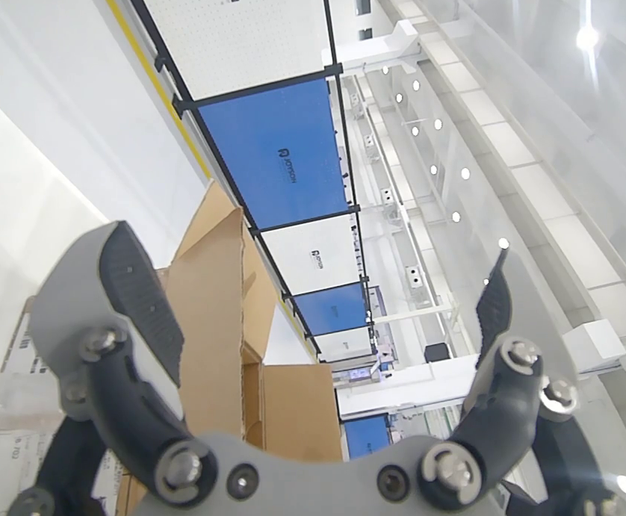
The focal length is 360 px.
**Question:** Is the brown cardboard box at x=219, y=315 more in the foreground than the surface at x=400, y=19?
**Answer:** yes

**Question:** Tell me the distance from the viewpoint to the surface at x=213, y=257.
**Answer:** roughly 1.0 ft

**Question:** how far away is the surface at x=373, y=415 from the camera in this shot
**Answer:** roughly 21.0 ft

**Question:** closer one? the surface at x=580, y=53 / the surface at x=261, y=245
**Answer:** the surface at x=261, y=245

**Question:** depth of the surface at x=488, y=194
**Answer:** roughly 20.5 ft

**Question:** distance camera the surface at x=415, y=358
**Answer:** roughly 21.2 ft

